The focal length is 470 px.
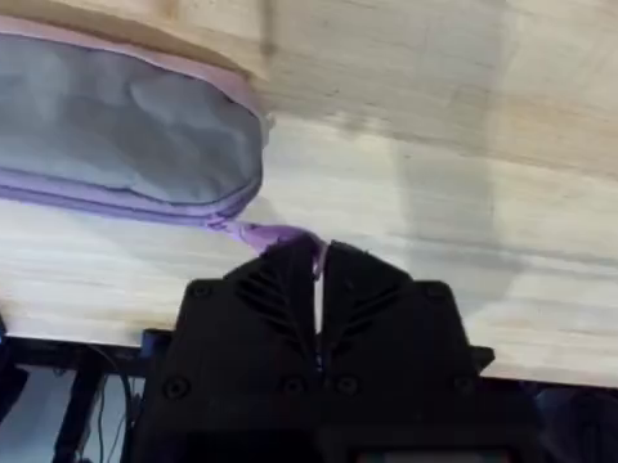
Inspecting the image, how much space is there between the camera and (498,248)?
386 mm

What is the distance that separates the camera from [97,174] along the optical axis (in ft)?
0.681

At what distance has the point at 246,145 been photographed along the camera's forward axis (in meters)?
0.243

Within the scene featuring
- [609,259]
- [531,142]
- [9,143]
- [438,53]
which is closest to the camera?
[9,143]

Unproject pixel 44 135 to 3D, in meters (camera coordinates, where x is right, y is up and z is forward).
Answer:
(-0.112, 0.041, 0.201)

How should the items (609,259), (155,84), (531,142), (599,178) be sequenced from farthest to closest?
1. (609,259)
2. (599,178)
3. (531,142)
4. (155,84)

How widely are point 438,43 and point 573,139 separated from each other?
0.401 ft

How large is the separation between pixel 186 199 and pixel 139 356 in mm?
323

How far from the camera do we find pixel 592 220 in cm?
36.3

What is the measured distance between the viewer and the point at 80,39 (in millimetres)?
221

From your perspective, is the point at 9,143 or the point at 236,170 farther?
the point at 236,170

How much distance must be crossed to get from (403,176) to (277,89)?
0.109 meters

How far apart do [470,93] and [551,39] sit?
49 mm

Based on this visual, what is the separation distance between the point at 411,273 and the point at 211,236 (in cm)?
17.2

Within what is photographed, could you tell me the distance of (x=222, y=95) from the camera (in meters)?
0.246

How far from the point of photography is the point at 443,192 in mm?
336

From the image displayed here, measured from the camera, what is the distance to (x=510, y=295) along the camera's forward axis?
43.9 cm

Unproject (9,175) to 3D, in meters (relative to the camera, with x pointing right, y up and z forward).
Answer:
(-0.127, 0.024, 0.201)

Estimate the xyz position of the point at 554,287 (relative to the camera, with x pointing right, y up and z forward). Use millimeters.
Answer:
(226, -52, 432)

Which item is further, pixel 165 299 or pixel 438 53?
pixel 165 299

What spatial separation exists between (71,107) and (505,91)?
0.233 m

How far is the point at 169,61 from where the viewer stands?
0.242 metres

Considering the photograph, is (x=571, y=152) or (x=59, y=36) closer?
(x=59, y=36)
